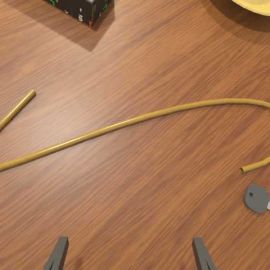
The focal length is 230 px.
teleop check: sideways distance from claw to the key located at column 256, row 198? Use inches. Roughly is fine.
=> 4 in to the right
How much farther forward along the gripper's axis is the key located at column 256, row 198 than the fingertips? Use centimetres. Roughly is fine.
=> about 7 cm
